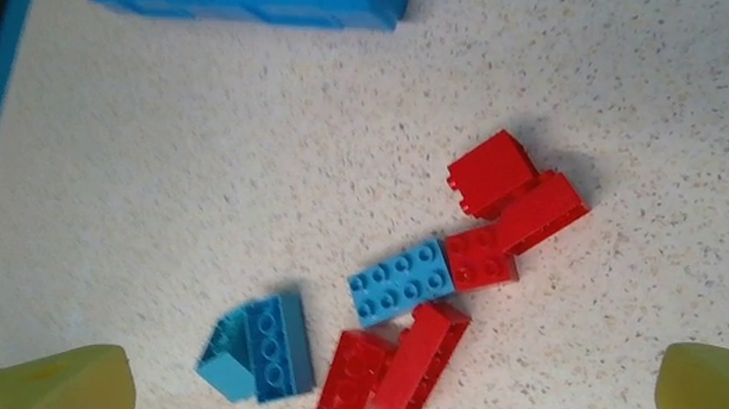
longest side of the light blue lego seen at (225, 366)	5.3 centimetres
